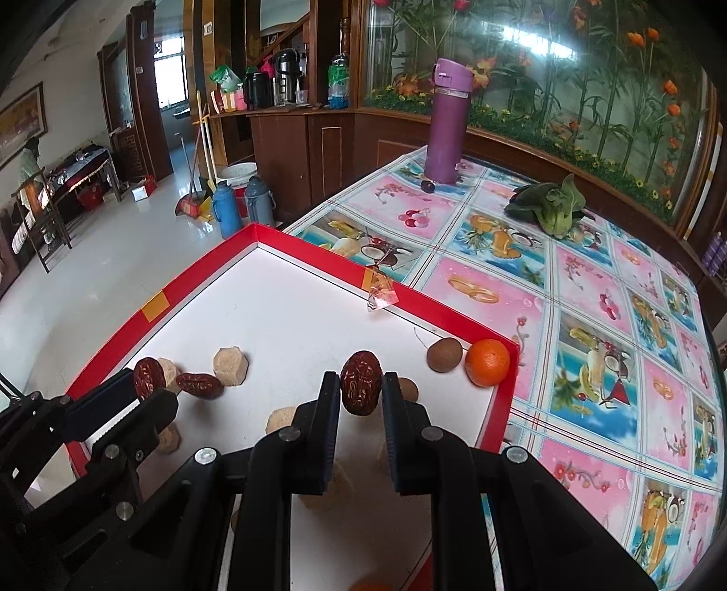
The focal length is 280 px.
the fruit-print cloth located at (591, 282) distance to camera: 28.3 cm.
lens-to-green leafy vegetable located at (550, 207) distance: 31.9 cm.
measured distance the fruit-print cloth located at (591, 282) to the brown round fruit located at (444, 353): 28.2 cm.
depth at the purple flask located at (446, 121): 36.4 cm.
closer one (point (150, 206), the brown round fruit located at (444, 353)): The brown round fruit located at (444, 353).
further back: point (256, 93) or point (478, 528): Point (256, 93).
